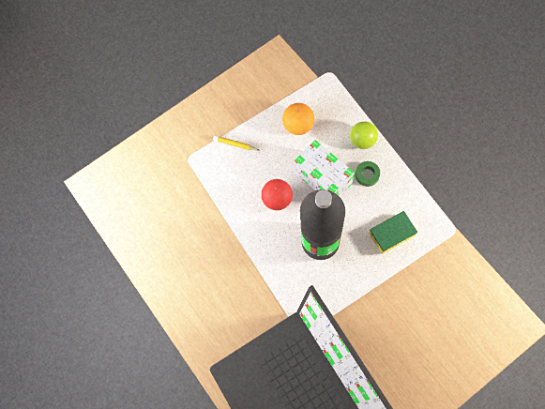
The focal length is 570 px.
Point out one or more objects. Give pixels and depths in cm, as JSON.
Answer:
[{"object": "box", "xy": [323, 170], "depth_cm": 128.8}, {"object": "marker", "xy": [234, 143], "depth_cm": 139.5}, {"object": "ball", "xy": [364, 135], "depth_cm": 132.5}]

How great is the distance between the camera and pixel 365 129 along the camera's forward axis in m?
1.325

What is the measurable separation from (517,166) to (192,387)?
1.335 meters

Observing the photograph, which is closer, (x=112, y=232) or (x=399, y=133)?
(x=112, y=232)

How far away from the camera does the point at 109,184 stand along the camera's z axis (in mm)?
1398

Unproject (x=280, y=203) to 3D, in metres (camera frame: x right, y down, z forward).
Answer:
(0.017, -0.003, 1.294)

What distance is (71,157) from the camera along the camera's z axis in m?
2.110

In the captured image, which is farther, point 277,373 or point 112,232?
point 112,232

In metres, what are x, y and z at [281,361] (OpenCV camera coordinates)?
(0.020, 0.338, 1.226)

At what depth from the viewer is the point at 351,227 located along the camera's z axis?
132.3 cm

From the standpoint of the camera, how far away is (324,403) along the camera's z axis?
1.194m

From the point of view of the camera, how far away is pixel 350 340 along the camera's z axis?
1.245 meters

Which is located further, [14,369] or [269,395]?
[14,369]

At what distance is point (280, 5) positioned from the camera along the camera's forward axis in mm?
2263

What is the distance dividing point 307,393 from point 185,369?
0.745 metres

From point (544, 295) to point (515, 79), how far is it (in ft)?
2.622

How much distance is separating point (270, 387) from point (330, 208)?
43.1 cm

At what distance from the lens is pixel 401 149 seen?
203.6cm
